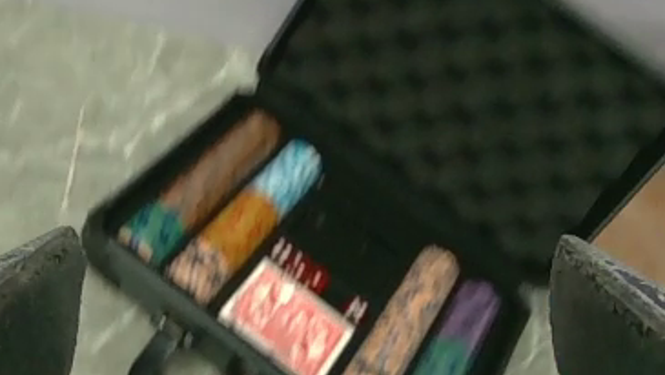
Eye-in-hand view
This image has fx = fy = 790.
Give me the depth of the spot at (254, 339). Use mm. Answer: 578 mm
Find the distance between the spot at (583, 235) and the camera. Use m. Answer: 0.665 m
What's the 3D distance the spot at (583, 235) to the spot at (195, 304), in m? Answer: 0.330 m
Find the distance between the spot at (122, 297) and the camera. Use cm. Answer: 58.8 cm
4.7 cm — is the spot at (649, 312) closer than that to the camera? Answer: nope
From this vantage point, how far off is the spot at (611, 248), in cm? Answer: 82.5 cm
